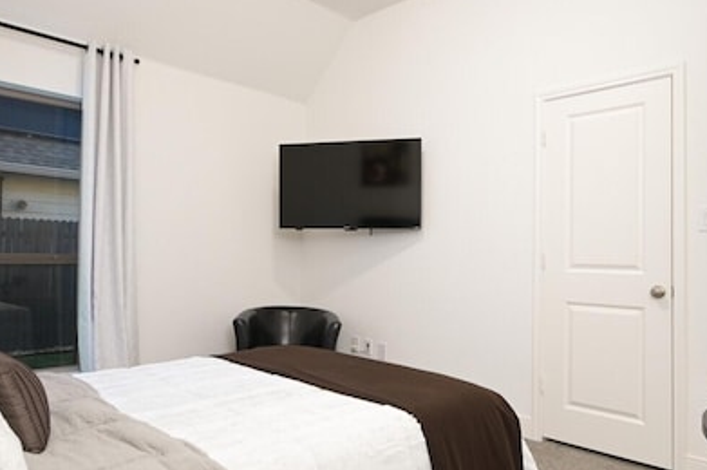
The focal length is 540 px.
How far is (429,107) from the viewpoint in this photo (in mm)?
3863

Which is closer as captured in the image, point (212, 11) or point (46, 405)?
point (46, 405)

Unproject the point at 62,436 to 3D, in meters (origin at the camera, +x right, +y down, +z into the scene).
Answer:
(-0.78, 0.55, 1.54)

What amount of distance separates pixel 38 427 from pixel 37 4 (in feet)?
9.32

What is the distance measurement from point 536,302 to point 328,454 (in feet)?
6.88

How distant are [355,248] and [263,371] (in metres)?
2.12

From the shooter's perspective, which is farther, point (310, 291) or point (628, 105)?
point (310, 291)

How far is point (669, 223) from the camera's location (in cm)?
263

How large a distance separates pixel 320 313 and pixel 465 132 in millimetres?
1728

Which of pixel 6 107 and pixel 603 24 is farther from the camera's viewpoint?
pixel 6 107

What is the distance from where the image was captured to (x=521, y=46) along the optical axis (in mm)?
3308

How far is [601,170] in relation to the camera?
9.60 ft

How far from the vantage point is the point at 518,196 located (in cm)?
331

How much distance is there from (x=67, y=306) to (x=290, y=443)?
9.06 ft

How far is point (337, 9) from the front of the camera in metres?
4.29

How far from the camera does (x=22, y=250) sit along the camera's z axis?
11.6 feet

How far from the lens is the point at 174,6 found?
3.73 m

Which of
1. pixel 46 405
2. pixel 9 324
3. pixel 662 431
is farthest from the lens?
pixel 9 324

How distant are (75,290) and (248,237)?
4.21 ft

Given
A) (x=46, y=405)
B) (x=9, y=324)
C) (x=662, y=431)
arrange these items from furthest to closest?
1. (x=9, y=324)
2. (x=662, y=431)
3. (x=46, y=405)

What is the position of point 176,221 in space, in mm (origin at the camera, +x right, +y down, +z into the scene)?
(-1261, -93, 4080)

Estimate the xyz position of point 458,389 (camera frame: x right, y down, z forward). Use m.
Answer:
(0.39, 0.57, 1.94)

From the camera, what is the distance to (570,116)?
3063 millimetres
